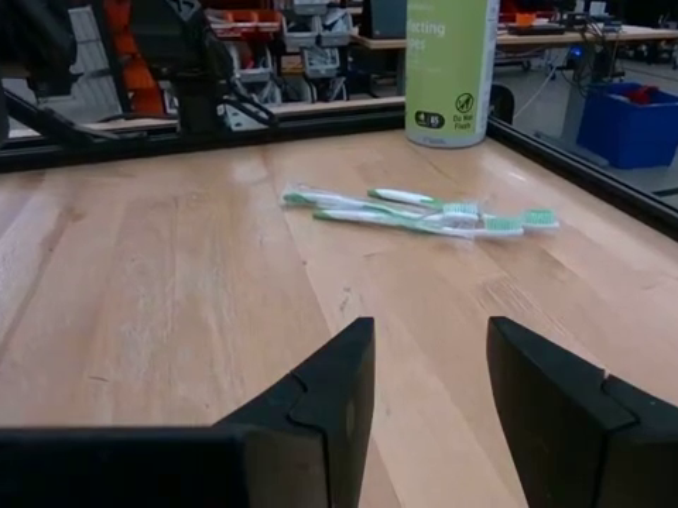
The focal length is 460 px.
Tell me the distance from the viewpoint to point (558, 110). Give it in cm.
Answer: 335.8cm
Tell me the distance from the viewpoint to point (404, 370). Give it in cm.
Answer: 25.6cm
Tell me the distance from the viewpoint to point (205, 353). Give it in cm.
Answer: 27.9cm
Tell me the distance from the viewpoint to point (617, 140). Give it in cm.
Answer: 241.9cm
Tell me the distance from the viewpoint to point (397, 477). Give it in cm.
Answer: 20.2cm
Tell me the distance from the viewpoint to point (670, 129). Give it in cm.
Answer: 236.9cm
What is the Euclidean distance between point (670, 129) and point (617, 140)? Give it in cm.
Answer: 29.5cm
